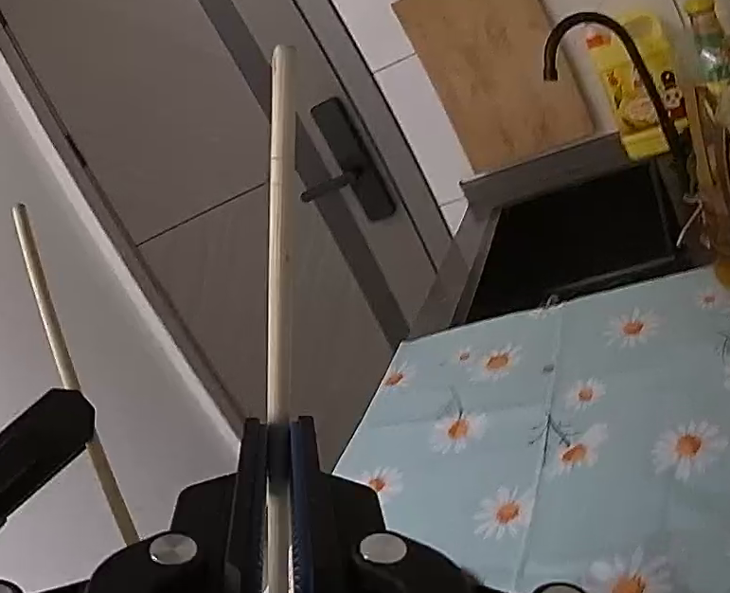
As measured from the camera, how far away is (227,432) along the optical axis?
182.1cm

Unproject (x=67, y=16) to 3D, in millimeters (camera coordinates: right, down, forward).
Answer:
(-738, -729, 1226)

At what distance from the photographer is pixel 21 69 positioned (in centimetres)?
134.6

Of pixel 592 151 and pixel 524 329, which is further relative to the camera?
pixel 592 151

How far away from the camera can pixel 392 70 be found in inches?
42.04

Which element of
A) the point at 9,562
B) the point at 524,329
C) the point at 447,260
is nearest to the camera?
the point at 524,329

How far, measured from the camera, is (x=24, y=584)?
115.2cm

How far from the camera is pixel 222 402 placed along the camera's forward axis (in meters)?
1.767

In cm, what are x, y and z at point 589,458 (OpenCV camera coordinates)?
(18.7, 12.9, 43.8)

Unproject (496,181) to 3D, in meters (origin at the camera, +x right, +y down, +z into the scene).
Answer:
(0.254, -0.216, 1.075)

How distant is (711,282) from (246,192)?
1.068m

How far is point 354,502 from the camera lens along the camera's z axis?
0.310 feet

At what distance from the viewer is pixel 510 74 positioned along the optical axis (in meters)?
0.974

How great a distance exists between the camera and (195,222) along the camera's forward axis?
1.449 metres

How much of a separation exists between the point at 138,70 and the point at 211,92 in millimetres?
213

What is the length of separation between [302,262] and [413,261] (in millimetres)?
282

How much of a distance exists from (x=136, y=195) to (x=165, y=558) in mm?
1538

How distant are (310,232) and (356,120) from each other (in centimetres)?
30.8

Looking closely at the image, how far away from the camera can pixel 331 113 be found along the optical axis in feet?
3.819

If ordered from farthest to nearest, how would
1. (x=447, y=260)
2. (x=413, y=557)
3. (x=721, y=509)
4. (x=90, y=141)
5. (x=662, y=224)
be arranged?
(x=90, y=141) → (x=447, y=260) → (x=662, y=224) → (x=721, y=509) → (x=413, y=557)

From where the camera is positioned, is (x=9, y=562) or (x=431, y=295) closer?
(x=431, y=295)

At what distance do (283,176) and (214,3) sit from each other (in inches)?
47.41
